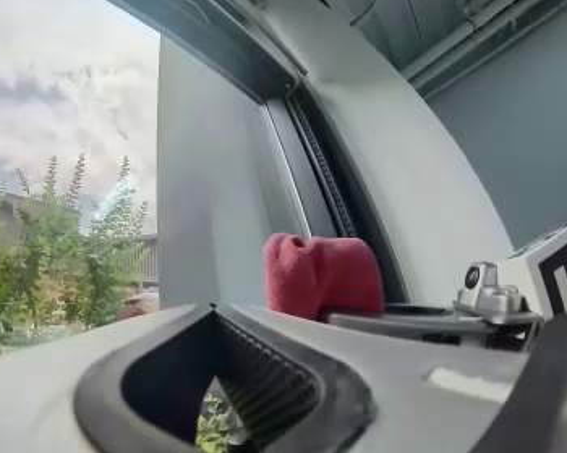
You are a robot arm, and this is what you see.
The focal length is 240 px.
Find the distance between the spot at [417, 206] and the camera.
Answer:
Approximately 50.6 centimeters
For this image, determine the depth of the spot at [28, 274].
Answer:
Approximately 129.9 centimeters
I'm trying to tell which is farther from the camera, the spot at [190, 23] or the spot at [41, 288].
Answer:
The spot at [41, 288]
How far does the spot at [17, 274] lie from the point of view of this shot?
Answer:
Approximately 123.4 centimeters
